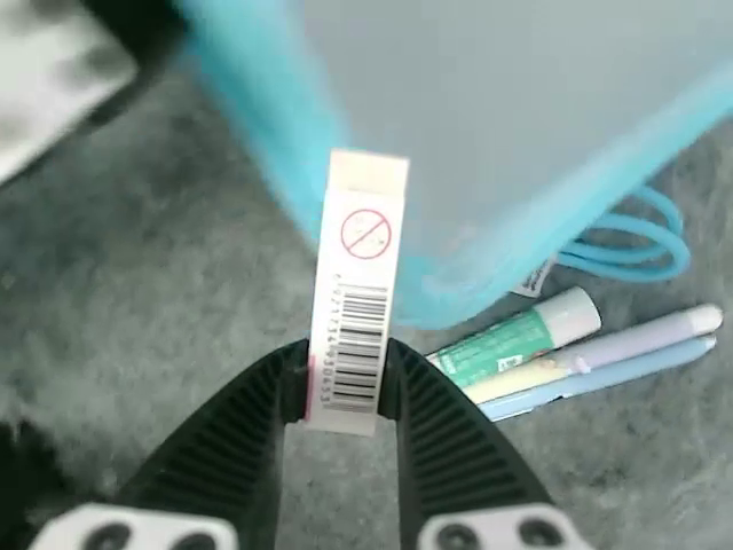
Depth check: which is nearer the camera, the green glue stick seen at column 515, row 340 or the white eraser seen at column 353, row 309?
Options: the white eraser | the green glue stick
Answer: the white eraser
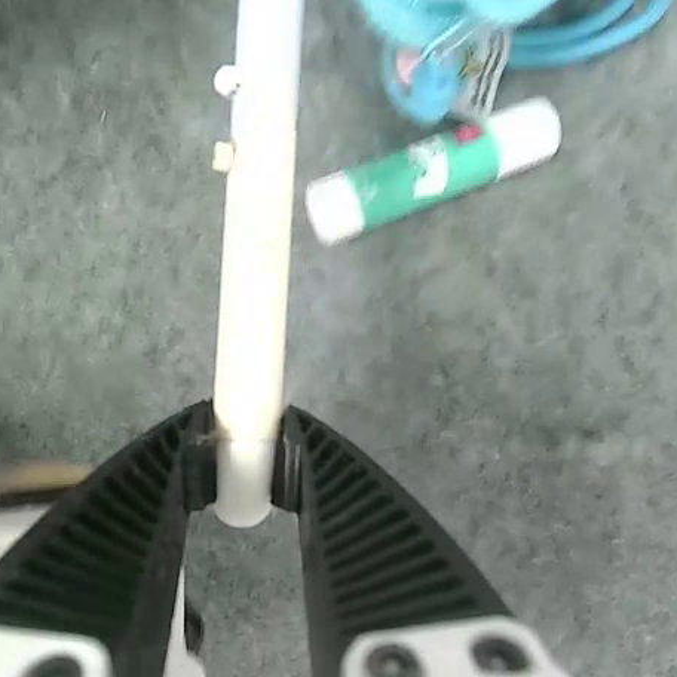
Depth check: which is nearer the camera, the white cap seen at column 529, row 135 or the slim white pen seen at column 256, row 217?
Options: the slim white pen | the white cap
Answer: the slim white pen
